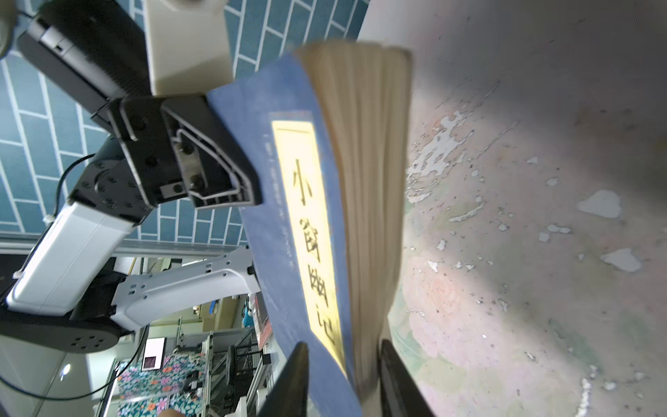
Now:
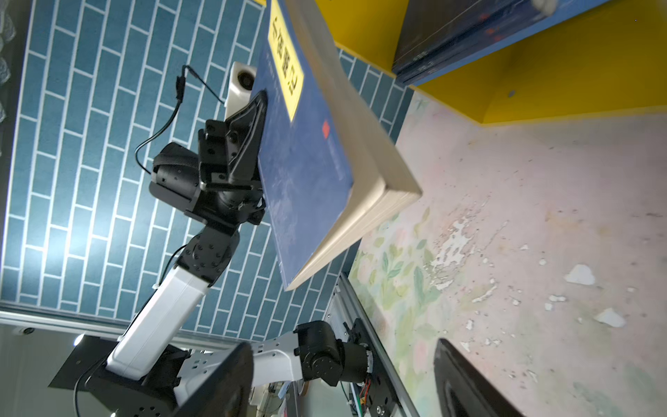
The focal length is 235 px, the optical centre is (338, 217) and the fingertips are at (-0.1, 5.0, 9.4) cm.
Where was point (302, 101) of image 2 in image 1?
out of view
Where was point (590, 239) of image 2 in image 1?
[635, 157]
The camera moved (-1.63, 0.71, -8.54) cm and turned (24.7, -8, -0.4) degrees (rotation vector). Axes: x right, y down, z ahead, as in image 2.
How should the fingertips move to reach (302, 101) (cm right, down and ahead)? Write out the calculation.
Match in image 1: out of view, so can't triangulate
Depth ≈ 13.0 cm
Right of the camera ≈ -2.0 cm
Down from the camera ≈ -6.1 cm
From the fingertips = (right, down, depth) - fingertips = (-2.0, -6.1, 13.0) - (-0.1, 5.0, 9.4) = (-1.9, -11.1, 3.6) cm
Between the fingers? no
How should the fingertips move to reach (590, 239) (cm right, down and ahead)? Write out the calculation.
Match in image 1: (635, 157)
Lens distortion: small
With the camera's turn undone = (635, 157) rotated by (-24.7, 8, 0.4) degrees = (731, 261)
Shift in x = 731 - 590 = 141 px
Pixels from centre = 731 - 338 = 393 px
Depth = (focal length × move right - pixels from centre × move ahead) / shift = (235 × (-1.63) - 393 × (-8.54)) / 141 = (-383.05 - (-3356.22)) / 141 = 2973.17 / 141 = 21.1 cm
Right of the camera ≈ 22.7 cm
Down from the camera ≈ 1.8 cm
From the fingertips = (right, down, depth) - fingertips = (22.7, 1.8, 21.1) - (-0.1, 5.0, 9.4) = (22.8, -3.2, 11.7) cm
Between the fingers? no
